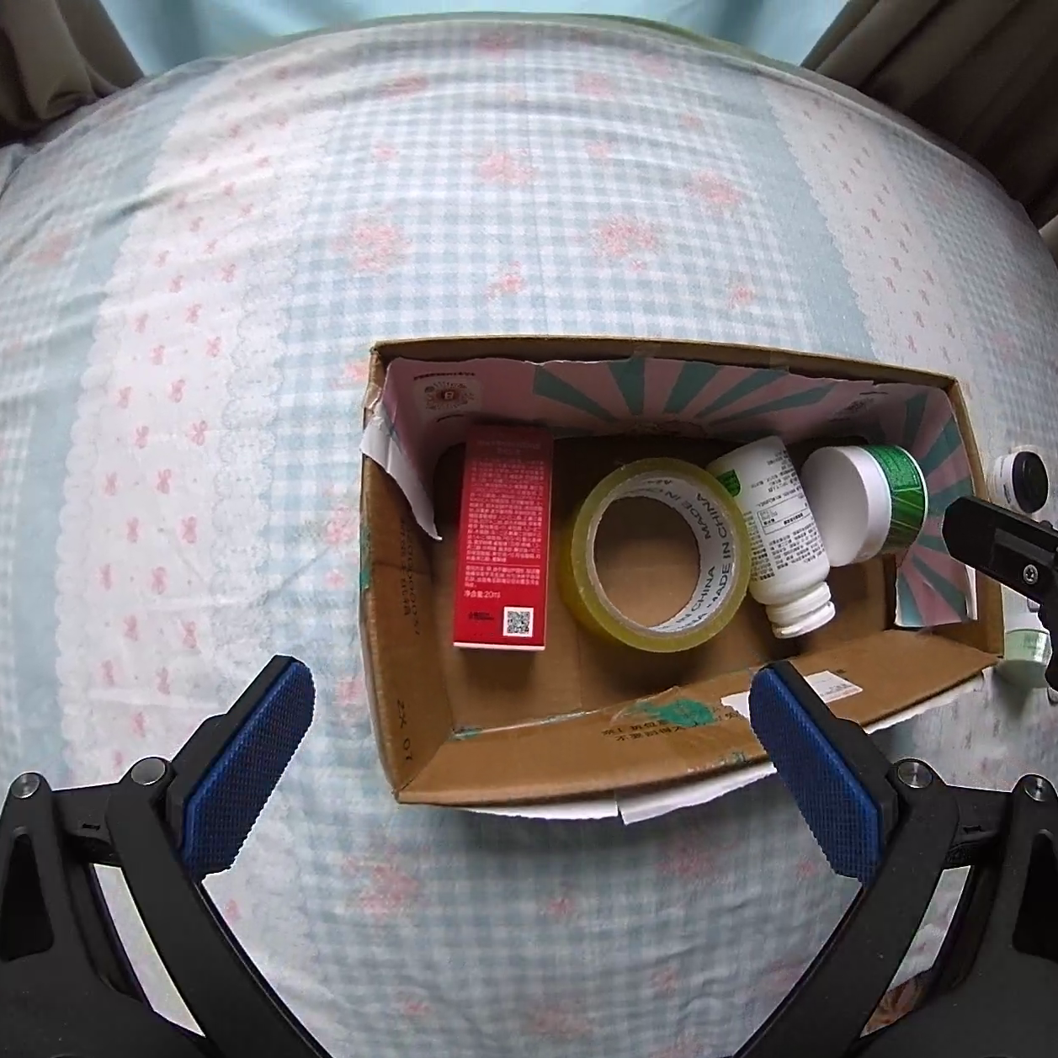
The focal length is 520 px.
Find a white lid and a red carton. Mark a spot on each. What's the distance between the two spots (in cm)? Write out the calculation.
White lid: at (871, 506), depth ≈ 23.4 cm
Red carton: at (505, 548), depth ≈ 23.5 cm
Difference across the image ≈ 19.3 cm
Depth difference = 23.5 − 23.4 = 0.1 cm
Total distance = √(difference across the image² + depth difference²) = √(19.3² + 0.1²) = 19.3 cm
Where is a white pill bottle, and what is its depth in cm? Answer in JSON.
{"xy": [778, 531], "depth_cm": 24.9}
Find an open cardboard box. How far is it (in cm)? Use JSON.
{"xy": [568, 758], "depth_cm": 19.0}
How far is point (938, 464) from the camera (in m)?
0.243
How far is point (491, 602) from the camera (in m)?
0.230
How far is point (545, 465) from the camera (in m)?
0.245
